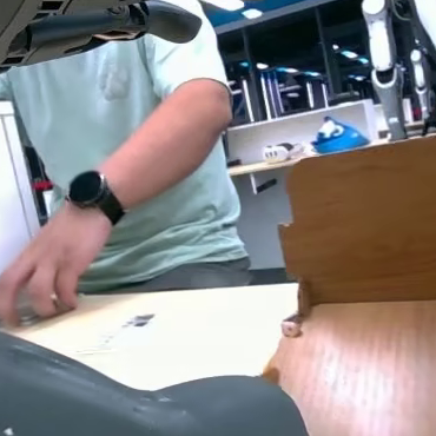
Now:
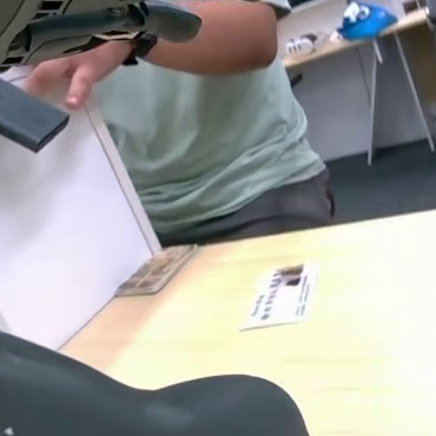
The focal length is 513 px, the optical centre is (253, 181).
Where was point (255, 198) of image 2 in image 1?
[169, 270]
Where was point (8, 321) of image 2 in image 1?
out of view
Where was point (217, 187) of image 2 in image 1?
[136, 256]
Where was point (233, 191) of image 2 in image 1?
[151, 261]
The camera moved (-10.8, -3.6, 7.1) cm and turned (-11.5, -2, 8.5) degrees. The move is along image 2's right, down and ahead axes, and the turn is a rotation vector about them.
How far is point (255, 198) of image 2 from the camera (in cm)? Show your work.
Match in image 1: (169, 270)
Lens distortion: small
Without the rotation = (169, 270) rotated by (11.5, 2, -8.5) degrees = (195, 176)
Shift in x = 195 - 255 = -60 px
Pixels from centre = 195 - 253 = -58 px
Depth = (focal length * move right - pixels from centre * move ahead) / shift = (513 * (-10.8) - (-58) * 7.1) / (-60) = (-5540.4 - (-411.8)) / (-60) = -5128.6 / (-60) = 85.5 cm
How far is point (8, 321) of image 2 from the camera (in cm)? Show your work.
Match in image 1: out of view, so can't triangulate
Estimated depth ≈ 43.1 cm
